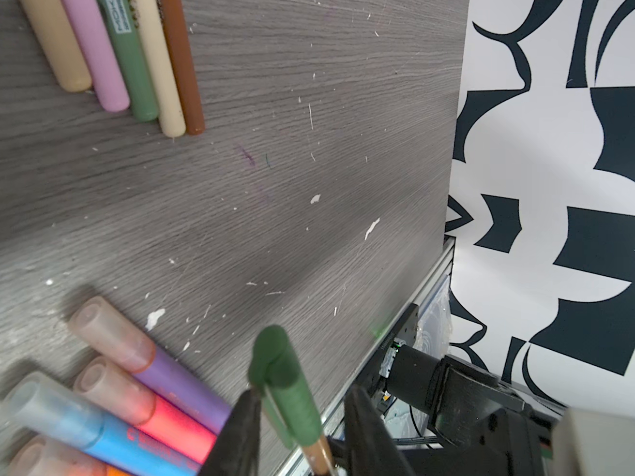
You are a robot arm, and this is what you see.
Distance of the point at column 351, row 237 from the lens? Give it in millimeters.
311 millimetres
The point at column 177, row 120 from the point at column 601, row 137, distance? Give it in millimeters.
588 millimetres
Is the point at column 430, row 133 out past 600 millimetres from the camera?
no
